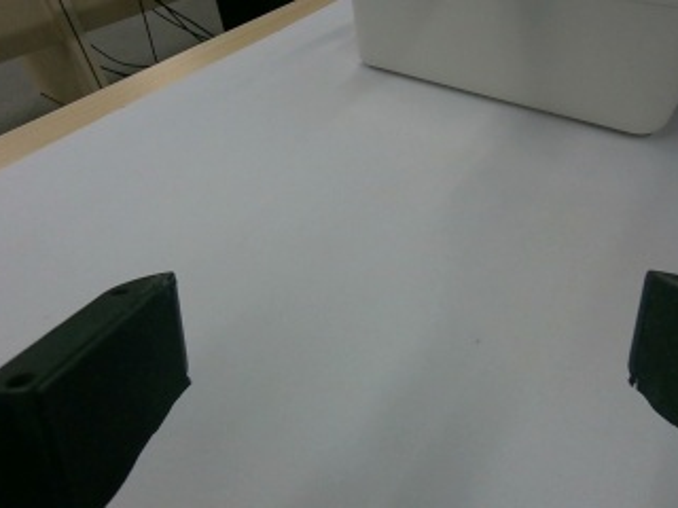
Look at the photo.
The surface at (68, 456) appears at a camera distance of 6 cm.
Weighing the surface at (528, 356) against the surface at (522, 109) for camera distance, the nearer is the surface at (528, 356).
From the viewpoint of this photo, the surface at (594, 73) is 31 cm away.
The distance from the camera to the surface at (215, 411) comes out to 21 cm.
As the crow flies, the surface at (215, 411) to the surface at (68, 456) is 15 cm.
